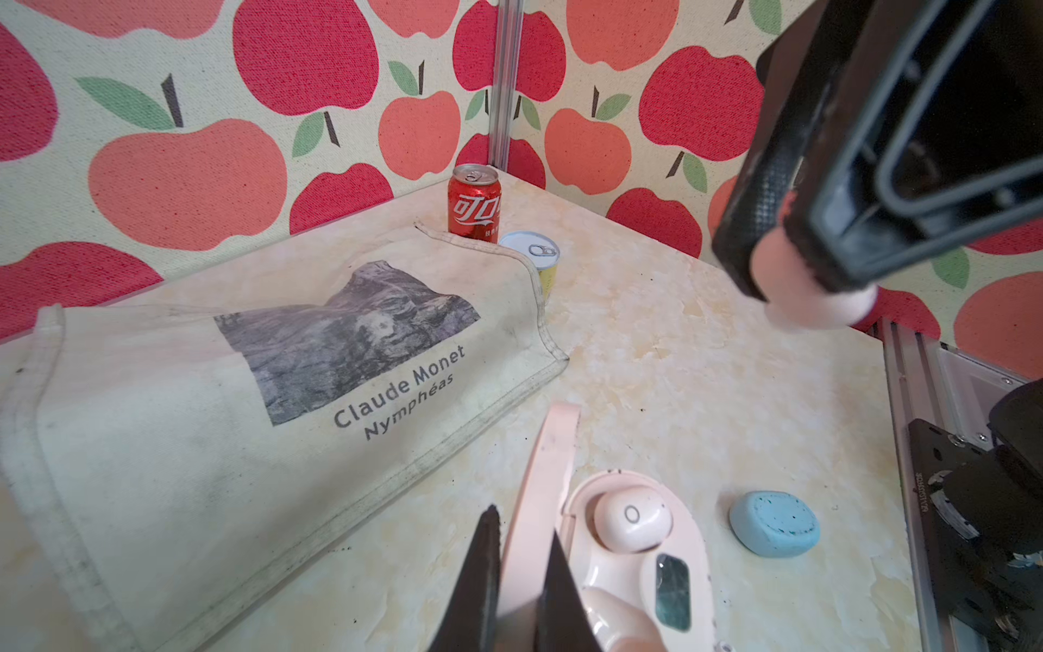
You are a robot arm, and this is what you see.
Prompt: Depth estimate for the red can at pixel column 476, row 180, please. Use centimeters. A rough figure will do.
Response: about 42 centimeters

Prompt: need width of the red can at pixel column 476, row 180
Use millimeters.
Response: about 60 millimeters

